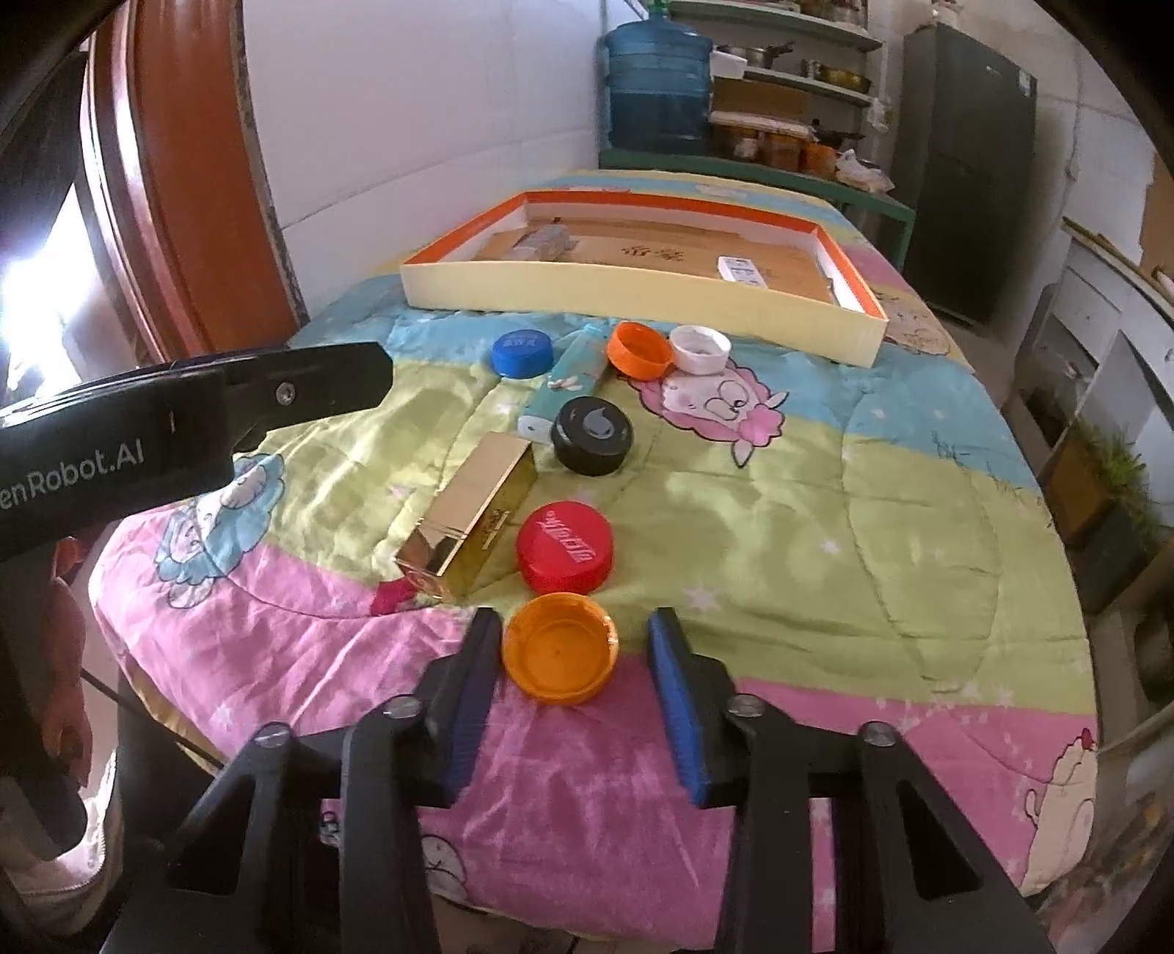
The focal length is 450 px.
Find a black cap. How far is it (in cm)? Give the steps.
Location: (593, 432)
Edges: (556, 418), (626, 455)
Span in the image = sqrt((626 - 556)^2 + (455 - 418)^2) = 79 px
True span: about 2.8 cm
Distance from the camera = focal length * true span / span in the image = 450 * 2.8 / 79 = 15.9 cm
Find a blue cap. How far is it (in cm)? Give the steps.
Location: (523, 352)
Edges: (492, 357), (553, 350)
Span in the image = sqrt((553 - 492)^2 + (357 - 350)^2) = 61 px
True span: about 3.0 cm
Distance from the camera = focal length * true span / span in the image = 450 * 3.0 / 61 = 22.1 cm
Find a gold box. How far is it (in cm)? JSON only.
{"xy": [442, 558], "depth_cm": 12.5}
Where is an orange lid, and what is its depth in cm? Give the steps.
Location: (560, 647)
Edges: (521, 688), (601, 608)
Span in the image = sqrt((601 - 521)^2 + (688 - 608)^2) = 113 px
True span: about 3.0 cm
Distance from the camera = focal length * true span / span in the image = 450 * 3.0 / 113 = 11.9 cm
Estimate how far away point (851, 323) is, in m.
0.20
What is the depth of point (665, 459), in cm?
17.0
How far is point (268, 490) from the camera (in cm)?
16.9
